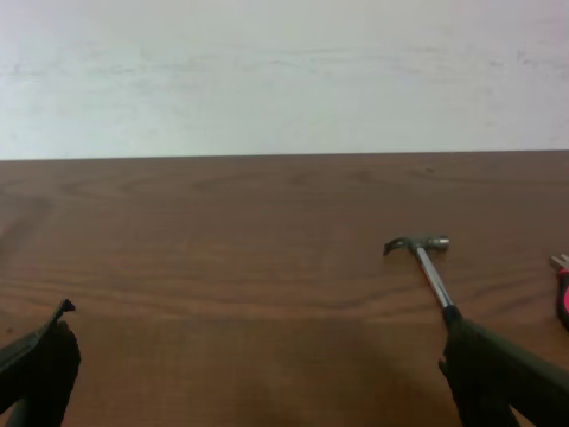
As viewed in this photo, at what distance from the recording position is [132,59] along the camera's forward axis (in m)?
0.53

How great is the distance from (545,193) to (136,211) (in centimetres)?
51.3

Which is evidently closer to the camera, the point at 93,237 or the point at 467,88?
the point at 93,237

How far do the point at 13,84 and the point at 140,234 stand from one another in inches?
13.62

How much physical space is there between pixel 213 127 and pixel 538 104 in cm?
47.0

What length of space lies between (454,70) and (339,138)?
0.18 metres

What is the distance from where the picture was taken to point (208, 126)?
1.919 ft

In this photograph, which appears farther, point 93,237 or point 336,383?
point 93,237

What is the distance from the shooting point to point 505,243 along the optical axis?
412mm

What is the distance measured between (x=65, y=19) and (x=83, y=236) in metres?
0.31

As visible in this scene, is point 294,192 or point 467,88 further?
point 467,88

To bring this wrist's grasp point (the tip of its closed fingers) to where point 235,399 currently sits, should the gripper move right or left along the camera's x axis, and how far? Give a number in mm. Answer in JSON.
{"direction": "left", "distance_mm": 27}

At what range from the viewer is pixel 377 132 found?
0.59 m

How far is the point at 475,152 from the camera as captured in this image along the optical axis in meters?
0.61

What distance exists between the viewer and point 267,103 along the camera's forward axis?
1.856 feet

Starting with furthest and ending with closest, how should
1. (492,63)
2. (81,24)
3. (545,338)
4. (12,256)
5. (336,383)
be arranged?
(492,63) > (81,24) > (12,256) > (545,338) > (336,383)

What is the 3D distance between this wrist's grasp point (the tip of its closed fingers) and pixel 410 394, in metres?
0.21

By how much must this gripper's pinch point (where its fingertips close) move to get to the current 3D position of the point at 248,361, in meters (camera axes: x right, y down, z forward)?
(-0.021, 0.077, 0.194)

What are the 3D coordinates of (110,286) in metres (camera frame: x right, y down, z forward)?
(-0.167, 0.070, 0.358)

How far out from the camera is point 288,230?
0.44 m

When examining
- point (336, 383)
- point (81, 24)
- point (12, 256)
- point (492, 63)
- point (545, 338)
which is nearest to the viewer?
point (336, 383)

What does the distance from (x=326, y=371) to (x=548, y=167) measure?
1.550 ft

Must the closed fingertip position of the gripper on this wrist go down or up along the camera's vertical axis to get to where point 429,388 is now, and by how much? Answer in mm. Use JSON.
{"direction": "down", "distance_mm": 86}

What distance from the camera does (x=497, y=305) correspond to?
0.34m

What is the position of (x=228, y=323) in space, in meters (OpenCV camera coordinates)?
(-0.048, 0.092, 0.321)

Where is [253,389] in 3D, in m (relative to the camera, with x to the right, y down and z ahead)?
(-0.023, 0.124, 0.269)

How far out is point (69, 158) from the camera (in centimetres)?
61.4
